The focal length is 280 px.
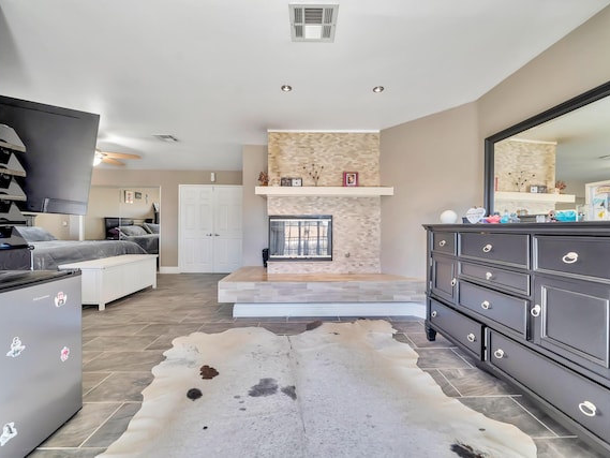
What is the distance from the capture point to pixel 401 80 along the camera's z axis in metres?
2.57

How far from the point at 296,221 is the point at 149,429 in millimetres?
2956

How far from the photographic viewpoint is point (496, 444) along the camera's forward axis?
4.22 feet

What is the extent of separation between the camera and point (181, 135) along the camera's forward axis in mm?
4352

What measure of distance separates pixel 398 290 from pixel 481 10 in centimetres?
261

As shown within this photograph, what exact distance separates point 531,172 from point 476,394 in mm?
1681

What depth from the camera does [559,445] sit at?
1.29 meters

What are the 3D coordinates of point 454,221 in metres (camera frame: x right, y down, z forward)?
(1.38, -0.07, 2.54)

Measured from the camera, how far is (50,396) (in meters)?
1.40

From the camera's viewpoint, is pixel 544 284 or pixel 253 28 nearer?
pixel 544 284

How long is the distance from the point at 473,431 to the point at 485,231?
1152 millimetres

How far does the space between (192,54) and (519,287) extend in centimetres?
277

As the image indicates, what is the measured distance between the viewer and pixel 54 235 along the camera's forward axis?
19.3 feet

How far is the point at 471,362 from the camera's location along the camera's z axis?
83.7 inches

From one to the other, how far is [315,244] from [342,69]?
7.65ft

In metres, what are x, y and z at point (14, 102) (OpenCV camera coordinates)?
(-1.97, -0.86, 1.97)

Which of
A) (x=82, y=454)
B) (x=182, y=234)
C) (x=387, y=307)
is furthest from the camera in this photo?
(x=182, y=234)

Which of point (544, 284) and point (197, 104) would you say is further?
point (197, 104)

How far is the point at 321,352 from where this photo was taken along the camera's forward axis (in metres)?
2.32

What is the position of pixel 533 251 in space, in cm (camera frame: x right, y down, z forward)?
(121, 12, 144)

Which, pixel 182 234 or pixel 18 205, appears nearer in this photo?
pixel 18 205

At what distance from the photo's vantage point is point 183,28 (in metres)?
1.92

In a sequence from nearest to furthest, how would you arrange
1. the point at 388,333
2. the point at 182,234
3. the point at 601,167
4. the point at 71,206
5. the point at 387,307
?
the point at 601,167 < the point at 71,206 < the point at 388,333 < the point at 387,307 < the point at 182,234
